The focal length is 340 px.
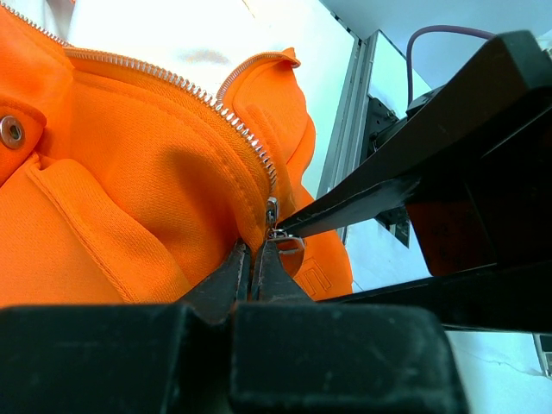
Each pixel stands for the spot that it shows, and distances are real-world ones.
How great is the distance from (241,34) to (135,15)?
0.138 metres

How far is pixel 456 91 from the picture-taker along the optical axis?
4.22 inches

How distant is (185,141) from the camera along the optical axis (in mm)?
117

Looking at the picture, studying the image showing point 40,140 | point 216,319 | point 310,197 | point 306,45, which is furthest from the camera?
point 306,45

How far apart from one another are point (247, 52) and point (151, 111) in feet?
0.951

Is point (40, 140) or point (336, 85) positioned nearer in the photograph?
point (40, 140)

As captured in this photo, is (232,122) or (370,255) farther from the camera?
(370,255)

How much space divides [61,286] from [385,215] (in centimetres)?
37.5

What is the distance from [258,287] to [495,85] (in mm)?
89

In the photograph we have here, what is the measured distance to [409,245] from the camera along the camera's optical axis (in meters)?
0.451

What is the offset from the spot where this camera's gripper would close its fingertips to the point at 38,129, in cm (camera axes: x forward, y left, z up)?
(2.9, 11.8, 6.0)

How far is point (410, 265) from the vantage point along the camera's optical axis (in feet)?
1.432

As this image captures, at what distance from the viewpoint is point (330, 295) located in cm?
28.5

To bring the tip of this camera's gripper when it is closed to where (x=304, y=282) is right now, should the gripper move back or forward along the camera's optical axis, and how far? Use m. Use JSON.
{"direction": "forward", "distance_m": 0.139}

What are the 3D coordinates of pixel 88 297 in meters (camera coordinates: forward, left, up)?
(0.135, 0.073, -0.035)

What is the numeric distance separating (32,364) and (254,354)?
0.021m

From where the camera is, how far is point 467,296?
108mm

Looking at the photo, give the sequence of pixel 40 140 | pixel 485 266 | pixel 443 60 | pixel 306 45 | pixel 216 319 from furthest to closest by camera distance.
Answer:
pixel 443 60, pixel 306 45, pixel 40 140, pixel 485 266, pixel 216 319

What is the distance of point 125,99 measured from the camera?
4.94 inches

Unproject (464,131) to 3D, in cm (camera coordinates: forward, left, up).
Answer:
(10.6, -6.2, 2.5)

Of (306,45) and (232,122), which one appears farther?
(306,45)

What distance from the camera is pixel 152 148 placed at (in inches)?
4.70

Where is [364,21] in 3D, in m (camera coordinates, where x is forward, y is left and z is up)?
(0.600, -0.170, 0.338)

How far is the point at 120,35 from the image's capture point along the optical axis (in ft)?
0.834

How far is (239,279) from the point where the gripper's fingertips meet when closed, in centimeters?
5.1

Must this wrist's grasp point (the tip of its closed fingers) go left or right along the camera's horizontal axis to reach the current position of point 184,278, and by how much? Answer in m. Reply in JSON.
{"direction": "left", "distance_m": 0.026}

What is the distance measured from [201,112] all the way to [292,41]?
1.256 feet
